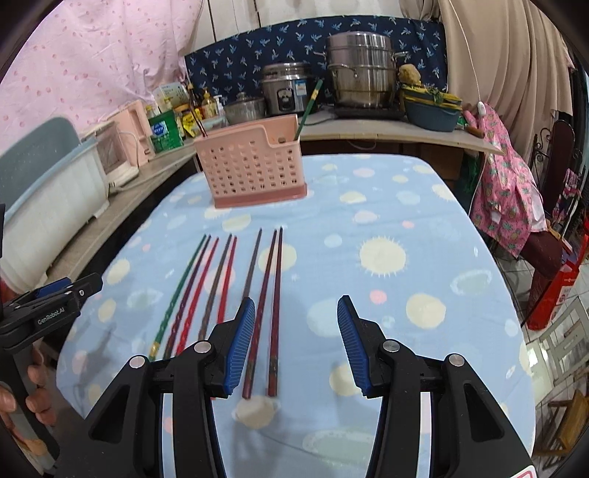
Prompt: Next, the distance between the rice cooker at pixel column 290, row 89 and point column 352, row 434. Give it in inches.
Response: 40.7 inches.

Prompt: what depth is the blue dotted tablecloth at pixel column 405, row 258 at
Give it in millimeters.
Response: 268 millimeters.

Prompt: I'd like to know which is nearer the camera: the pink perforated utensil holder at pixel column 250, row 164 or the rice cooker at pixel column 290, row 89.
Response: The pink perforated utensil holder.

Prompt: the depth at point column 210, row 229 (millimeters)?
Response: 379 millimeters.

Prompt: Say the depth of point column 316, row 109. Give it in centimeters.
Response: 91.8 centimeters.

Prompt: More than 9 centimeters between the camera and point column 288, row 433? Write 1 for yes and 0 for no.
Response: 1

